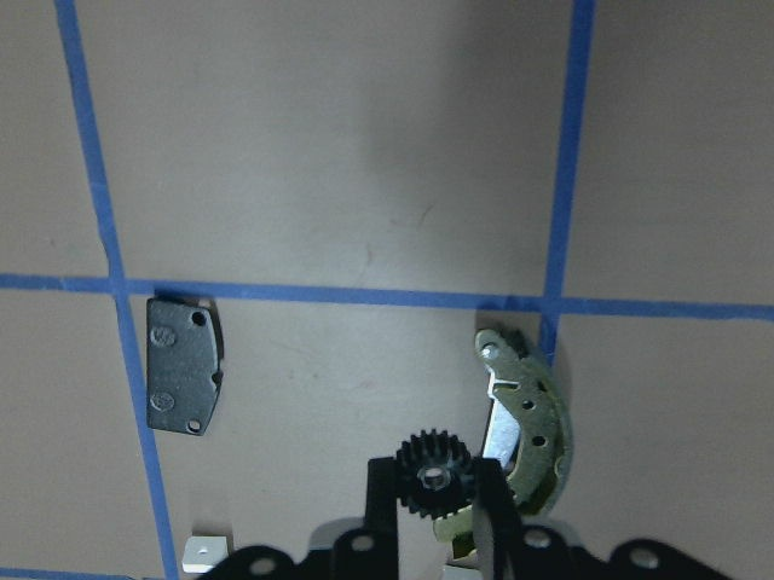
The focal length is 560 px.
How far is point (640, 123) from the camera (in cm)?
27.0
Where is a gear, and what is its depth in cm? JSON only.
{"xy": [433, 464], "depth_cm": 15.7}
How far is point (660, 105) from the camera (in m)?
0.267
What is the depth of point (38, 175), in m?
0.292
